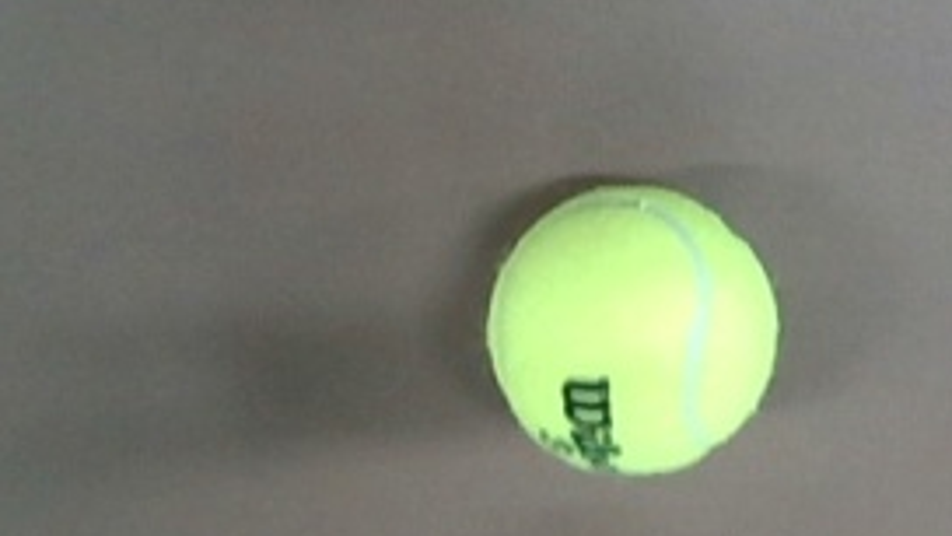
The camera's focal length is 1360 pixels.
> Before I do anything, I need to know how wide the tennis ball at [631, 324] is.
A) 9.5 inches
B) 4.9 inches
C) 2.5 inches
C) 2.5 inches
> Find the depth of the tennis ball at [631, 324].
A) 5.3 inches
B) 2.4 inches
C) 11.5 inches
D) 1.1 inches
C) 11.5 inches
